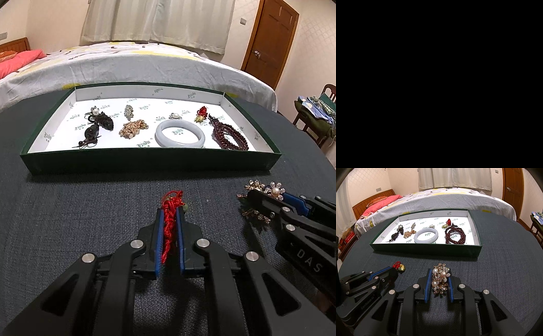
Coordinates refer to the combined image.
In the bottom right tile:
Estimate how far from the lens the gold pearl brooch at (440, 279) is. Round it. It's roughly 0.10m from the lens.
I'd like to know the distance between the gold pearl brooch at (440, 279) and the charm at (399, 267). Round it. It's about 0.10m.
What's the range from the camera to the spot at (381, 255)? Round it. That's 0.20m.
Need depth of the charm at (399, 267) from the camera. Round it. Looks like 0.15m.
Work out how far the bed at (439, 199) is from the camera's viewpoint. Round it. The bed at (439, 199) sits about 0.43m away.
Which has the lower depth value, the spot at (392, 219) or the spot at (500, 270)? The spot at (500, 270), it seems.
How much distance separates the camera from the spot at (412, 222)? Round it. The camera is 0.31m from the spot at (412, 222).
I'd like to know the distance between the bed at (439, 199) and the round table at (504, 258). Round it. Just about 0.48m.
